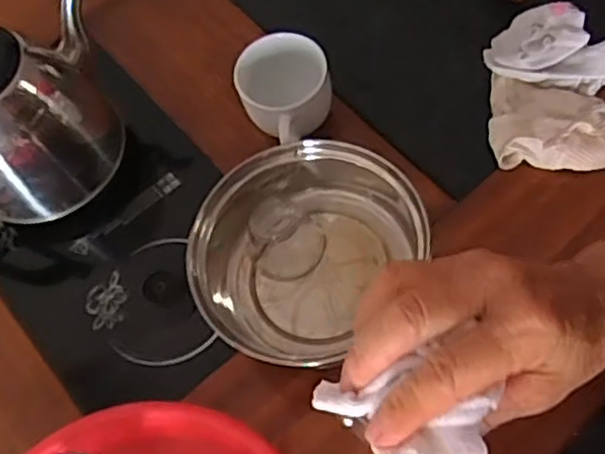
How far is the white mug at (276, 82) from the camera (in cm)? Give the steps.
Opposite edges: (283, 32), (283, 144)
True size ≈ 9.5 cm
Size in the image = 144 - 32 = 112 px
Focal length ≈ 690 px
Depth = focal length · true size / size in the image = 690 · 9.5 / 112 = 58.5 cm
